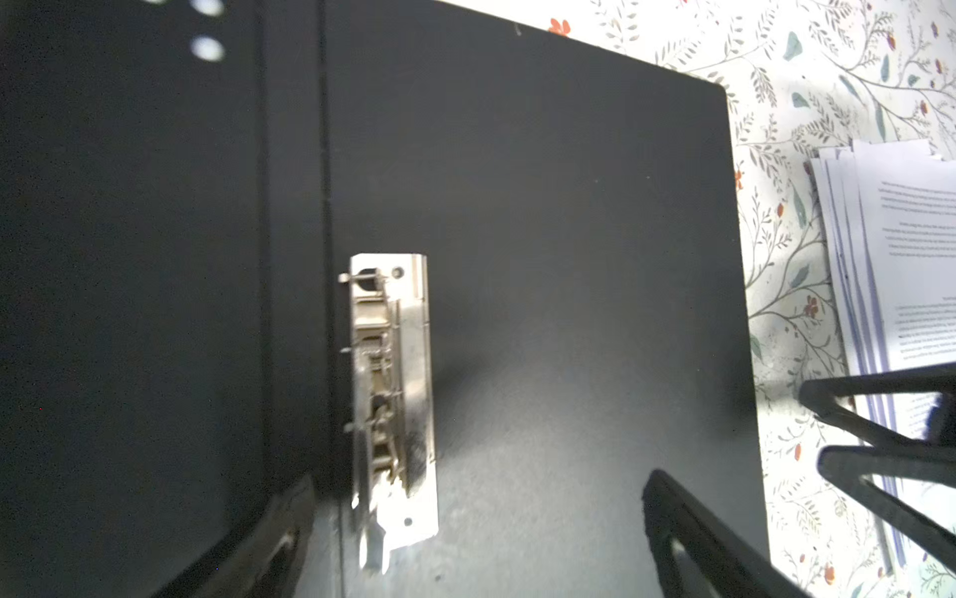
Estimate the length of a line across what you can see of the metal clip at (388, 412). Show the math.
Real span ≈ 2.9 cm
Edges: (353, 414), (432, 410)
Span in pixels = √((432 − 353)² + (414 − 410)²) = 79 px
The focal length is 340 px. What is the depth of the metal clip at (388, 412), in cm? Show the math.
Depth = focal length × real span ÷ span in pixels = 340 × 2.9 ÷ 79 = 12.5 cm
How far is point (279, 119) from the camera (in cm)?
12.0
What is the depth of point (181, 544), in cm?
10.2
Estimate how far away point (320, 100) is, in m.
0.126
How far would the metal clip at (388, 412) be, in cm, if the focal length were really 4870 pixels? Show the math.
Depth = focal length × real span ÷ span in pixels = 4870 × 2.9 ÷ 79 = 178.8 cm
